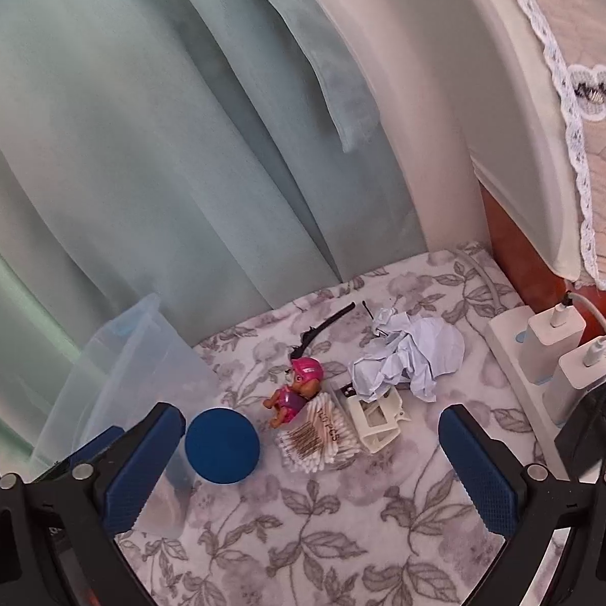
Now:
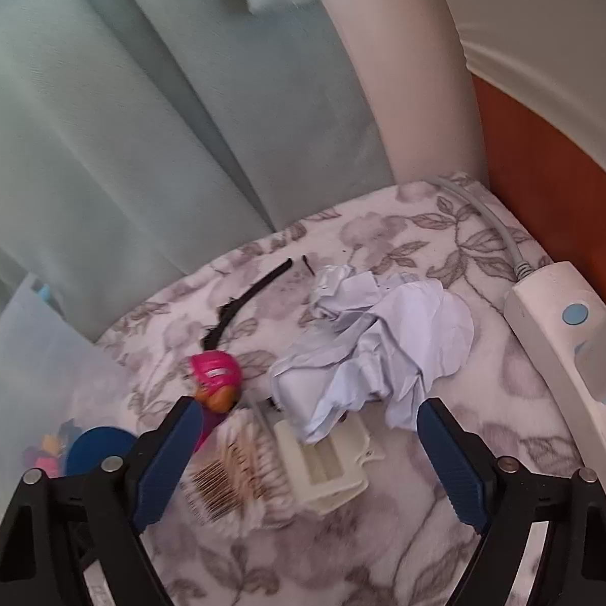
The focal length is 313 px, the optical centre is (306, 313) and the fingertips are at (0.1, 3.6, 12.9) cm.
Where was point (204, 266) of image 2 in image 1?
[288, 303]
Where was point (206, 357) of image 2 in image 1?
[301, 360]
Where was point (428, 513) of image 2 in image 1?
[435, 451]
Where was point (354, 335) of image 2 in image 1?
[396, 343]
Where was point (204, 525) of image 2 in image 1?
[294, 464]
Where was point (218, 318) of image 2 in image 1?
[301, 340]
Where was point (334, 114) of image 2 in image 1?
[387, 203]
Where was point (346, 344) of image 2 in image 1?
[391, 348]
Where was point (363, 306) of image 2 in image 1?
[401, 329]
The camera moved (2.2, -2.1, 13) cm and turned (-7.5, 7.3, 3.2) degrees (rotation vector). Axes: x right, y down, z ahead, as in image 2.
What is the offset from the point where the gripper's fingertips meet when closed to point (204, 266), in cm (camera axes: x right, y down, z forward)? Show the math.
Match in image 1: (288, 303)
Lens distortion: too large to triangulate
Depth by eye ≈ 32.7 cm
Right of the camera ≈ -11.2 cm
Down from the camera ≈ -5.1 cm
Offset = (right, down, depth) − fingertips = (-11.2, -5.1, 32.7) − (0.1, 3.6, 12.9) = (-11.3, -8.7, 19.8) cm
Between the fingers? no
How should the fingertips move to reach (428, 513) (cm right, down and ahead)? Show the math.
Match in image 1: (435, 451)
Lens distortion: too large to triangulate
Depth by eye ≈ 12.4 cm
Right of the camera ≈ 6.1 cm
Down from the camera ≈ 10.0 cm
Offset = (right, down, depth) − fingertips = (6.1, 10.0, 12.4) − (0.1, 3.6, 12.9) = (6.0, 6.4, -0.5) cm
Between the fingers? no
